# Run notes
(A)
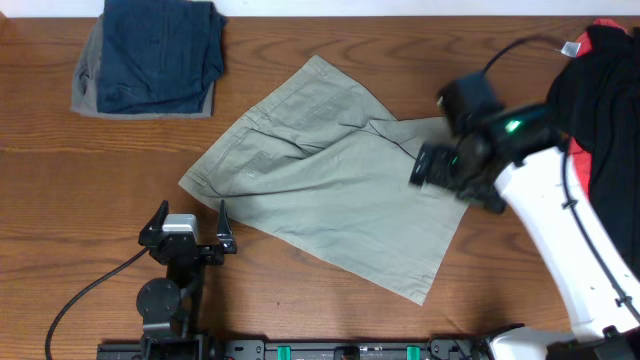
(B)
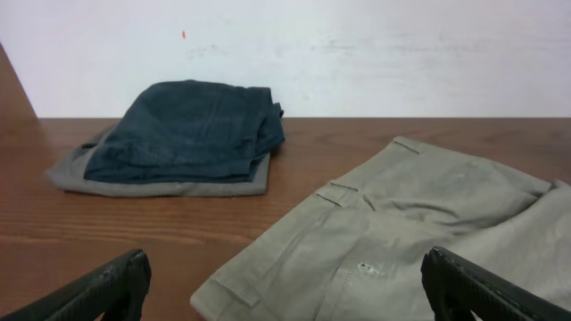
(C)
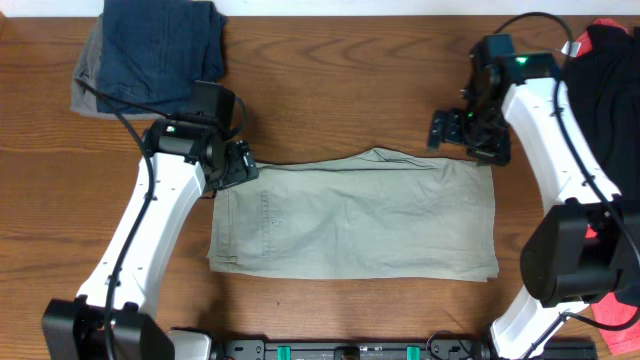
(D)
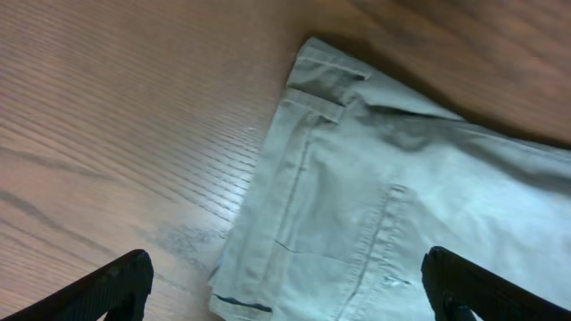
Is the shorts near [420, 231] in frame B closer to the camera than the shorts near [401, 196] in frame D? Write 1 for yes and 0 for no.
0

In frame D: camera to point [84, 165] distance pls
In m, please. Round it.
About 0.24 metres.

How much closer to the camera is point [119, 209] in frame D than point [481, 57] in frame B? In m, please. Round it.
0.30 metres.

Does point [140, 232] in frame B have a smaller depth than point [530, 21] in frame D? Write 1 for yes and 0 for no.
0

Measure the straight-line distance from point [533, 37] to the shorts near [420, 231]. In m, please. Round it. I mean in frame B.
About 0.49 metres.

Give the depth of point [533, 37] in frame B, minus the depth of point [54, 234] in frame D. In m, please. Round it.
0.27 metres.

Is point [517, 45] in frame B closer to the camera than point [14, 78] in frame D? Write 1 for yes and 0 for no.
0

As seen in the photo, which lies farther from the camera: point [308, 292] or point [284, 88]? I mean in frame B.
Point [284, 88].

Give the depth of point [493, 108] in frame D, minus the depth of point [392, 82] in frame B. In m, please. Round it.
-0.36 metres.

